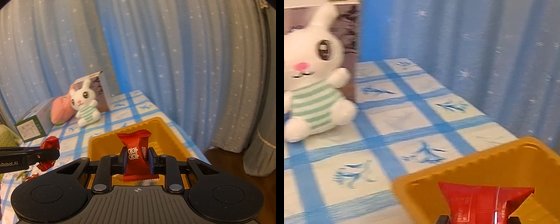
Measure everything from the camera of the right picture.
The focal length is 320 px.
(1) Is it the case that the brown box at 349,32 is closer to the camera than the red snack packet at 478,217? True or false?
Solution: False.
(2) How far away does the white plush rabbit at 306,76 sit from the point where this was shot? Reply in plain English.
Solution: Roughly 43.0 centimetres.
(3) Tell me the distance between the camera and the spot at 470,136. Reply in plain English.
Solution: The spot at 470,136 sits about 50.9 centimetres away.
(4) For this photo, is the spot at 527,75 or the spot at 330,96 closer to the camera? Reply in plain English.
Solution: I'd say the spot at 330,96.
